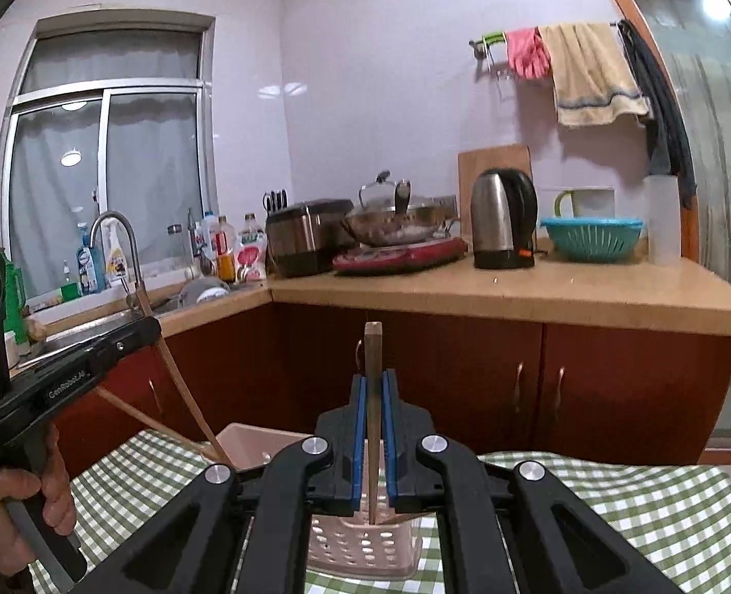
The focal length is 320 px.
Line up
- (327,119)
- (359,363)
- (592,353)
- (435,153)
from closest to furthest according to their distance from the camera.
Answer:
(592,353) < (359,363) < (435,153) < (327,119)

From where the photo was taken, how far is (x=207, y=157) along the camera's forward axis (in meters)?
1.282

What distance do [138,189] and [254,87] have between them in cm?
80.2

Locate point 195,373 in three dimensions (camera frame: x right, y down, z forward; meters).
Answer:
(-0.435, 0.192, 0.703)

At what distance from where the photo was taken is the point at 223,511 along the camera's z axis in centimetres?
5.4

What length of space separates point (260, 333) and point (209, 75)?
4.504ft

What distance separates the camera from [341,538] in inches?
7.82

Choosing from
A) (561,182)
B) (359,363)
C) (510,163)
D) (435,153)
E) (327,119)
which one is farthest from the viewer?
(327,119)

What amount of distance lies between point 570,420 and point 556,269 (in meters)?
0.325

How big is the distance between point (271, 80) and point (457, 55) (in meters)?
1.082

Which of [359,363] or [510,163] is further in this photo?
[510,163]

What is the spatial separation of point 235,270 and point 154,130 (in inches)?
36.96

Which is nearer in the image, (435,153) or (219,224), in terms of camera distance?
(435,153)

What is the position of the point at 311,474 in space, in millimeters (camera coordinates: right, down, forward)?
(-14, 46, 71)

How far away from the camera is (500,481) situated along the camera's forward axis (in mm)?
66

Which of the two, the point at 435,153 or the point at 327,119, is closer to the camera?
the point at 435,153

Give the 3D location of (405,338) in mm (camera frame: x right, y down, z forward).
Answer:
(78, 81, 607)

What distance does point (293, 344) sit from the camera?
884 millimetres

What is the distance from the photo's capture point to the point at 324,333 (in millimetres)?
773

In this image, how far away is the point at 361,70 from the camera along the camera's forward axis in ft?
3.674

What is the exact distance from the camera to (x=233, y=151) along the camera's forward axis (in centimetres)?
131.3

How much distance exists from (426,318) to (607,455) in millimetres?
436

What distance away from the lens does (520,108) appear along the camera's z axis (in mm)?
791
